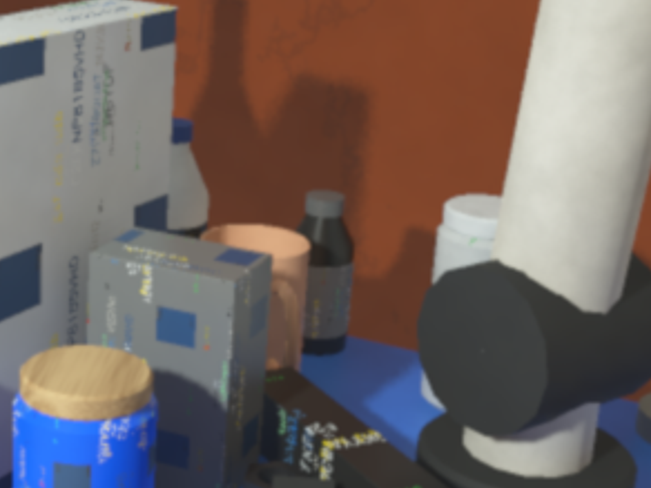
Guess how far the box seen at column 25, row 194 is from the lens. No need to be exact. Tell me briefly. 86 cm or so.
Guess how far point column 315, row 235 is from the lens. No need to be exact. Tell me briefly. 114 cm or so.
Guess how far point column 319, row 455 is from the lens. No need to be exact. Tell me briefly. 92 cm or so.
Guess how far point column 362, row 315 is from the lens. No need to be exact. Tell me briefly. 144 cm or so.
Guess how far point column 85, row 275 is from the lens. No need to be exact. Tell me briefly. 94 cm or so.
Guess how far point column 616, row 413 is from the lens. No need to be exact. Tell me briefly. 111 cm or so.
How far is point column 319, row 455 to the box seen at column 25, row 194? No need to be exact. Tell me briefly. 25 cm or so.
